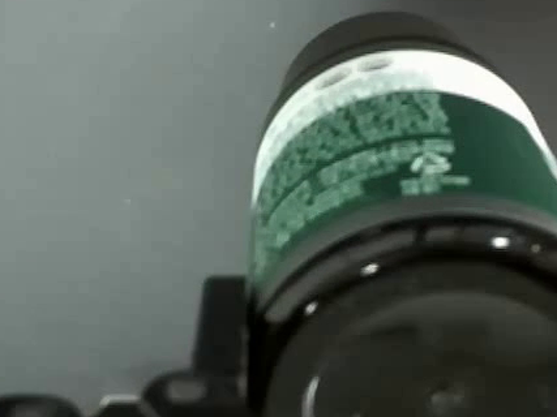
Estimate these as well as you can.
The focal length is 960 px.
Okay, how far behind the surface at (271,394) does the surface at (228,143) sit (mm)?
256
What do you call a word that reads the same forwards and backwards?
A palindrome
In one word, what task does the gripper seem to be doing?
Grasping
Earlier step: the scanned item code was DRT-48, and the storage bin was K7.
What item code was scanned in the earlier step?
DRT-48
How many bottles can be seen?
There is one bottle.
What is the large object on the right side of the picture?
It is a dark bottle with a green and white label.
Tell me how far into the scene the bottle located at (420,154) sits, measured from the camera. In mm, please.
148
